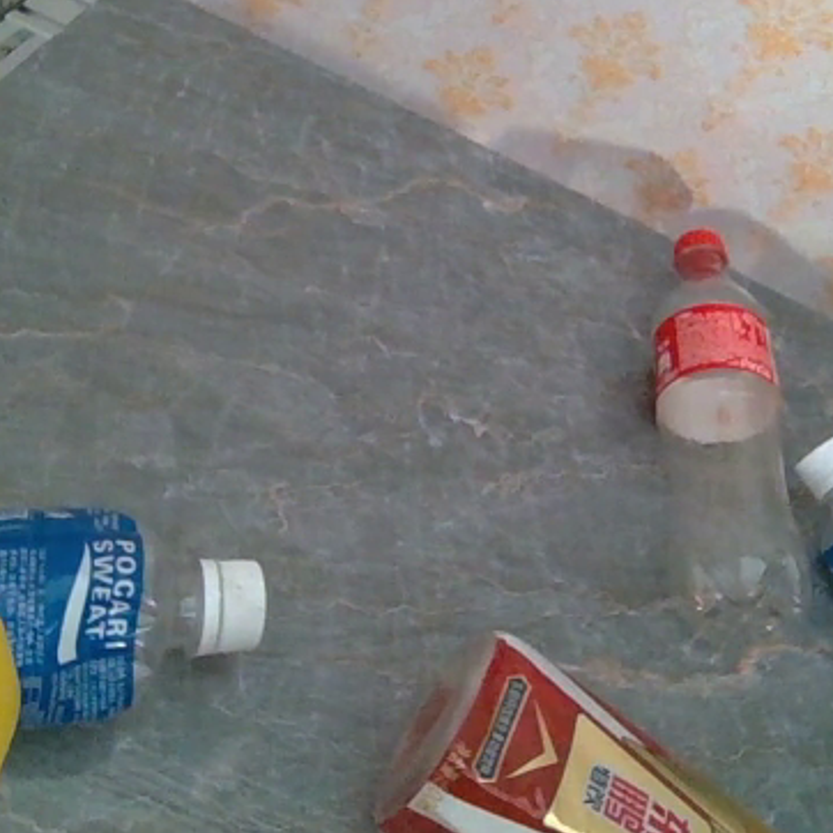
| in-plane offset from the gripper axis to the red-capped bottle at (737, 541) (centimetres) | right: 12.3 and down: 19.1 |
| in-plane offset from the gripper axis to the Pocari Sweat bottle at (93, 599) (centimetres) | left: 10.7 and down: 12.4 |
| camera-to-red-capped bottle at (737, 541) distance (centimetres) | 38.9 |
